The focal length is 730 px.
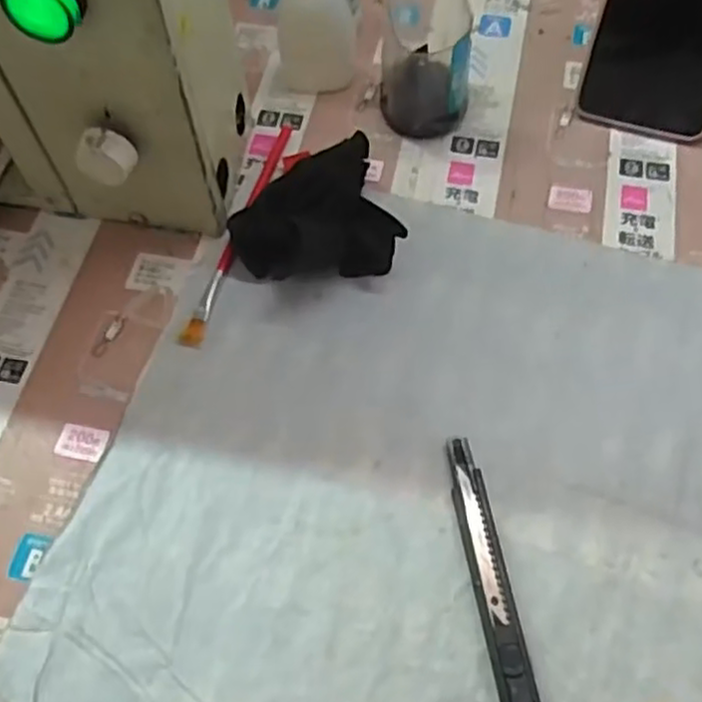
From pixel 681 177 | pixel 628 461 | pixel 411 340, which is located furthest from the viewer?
pixel 681 177

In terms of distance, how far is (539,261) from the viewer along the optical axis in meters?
0.379

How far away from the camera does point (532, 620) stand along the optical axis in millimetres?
299

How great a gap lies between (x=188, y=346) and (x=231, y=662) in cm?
15.0

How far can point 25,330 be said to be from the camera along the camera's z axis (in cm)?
37.4

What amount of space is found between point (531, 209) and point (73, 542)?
28.6 cm

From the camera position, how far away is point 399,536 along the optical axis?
1.035ft

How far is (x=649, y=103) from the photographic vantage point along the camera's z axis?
1.558 ft

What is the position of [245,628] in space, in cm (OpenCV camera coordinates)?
(-4.3, 11.5, 30.0)

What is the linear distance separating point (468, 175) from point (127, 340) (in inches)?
8.22

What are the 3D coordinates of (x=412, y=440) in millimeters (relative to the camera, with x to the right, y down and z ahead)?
(28, 41, 334)

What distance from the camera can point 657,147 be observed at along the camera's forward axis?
418mm

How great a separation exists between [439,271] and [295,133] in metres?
0.132

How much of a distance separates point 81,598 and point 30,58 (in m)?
0.233

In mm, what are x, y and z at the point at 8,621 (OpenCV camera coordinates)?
(-144, 114, 305)

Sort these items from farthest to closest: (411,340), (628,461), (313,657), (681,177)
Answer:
(681,177)
(411,340)
(628,461)
(313,657)

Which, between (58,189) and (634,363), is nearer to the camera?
(634,363)

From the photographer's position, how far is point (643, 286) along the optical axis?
0.372 m

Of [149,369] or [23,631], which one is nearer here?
[23,631]

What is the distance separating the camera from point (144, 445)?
0.341m

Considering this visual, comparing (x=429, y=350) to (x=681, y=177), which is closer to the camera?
(x=429, y=350)

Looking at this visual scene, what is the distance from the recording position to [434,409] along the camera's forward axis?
341 mm

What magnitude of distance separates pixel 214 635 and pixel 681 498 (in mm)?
208
